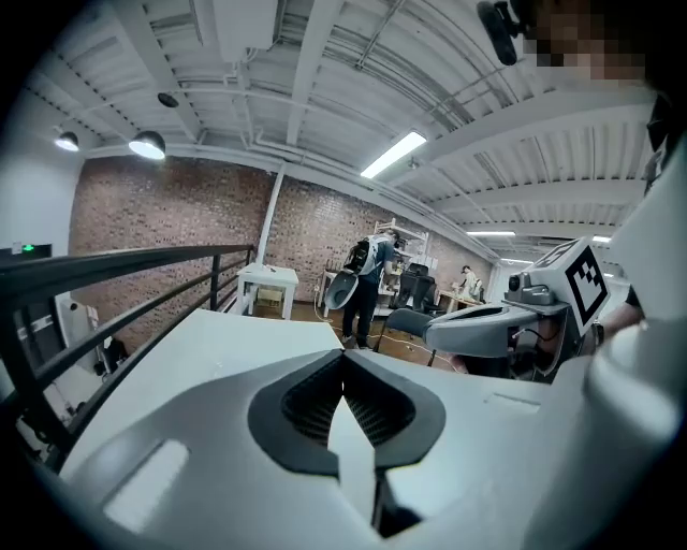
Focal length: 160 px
Between the surface at x=389, y=156 and the surface at x=474, y=240, the distance is 3.96 metres.
The vector from the surface at x=297, y=186 to the surface at x=326, y=239 has a length of 1.10 metres.
From where the picture was taken, the surface at x=474, y=240 is about 3.87 metres away.
A straight line from the surface at x=340, y=178 to the surface at x=195, y=268 would be 3.10 metres long.
The range from the camera to the surface at x=195, y=268 is 2.23 metres.
The surface at x=340, y=178 is at a depth of 2.87 metres.
The distance between the lens and the surface at x=326, y=239 is 3.00 metres.
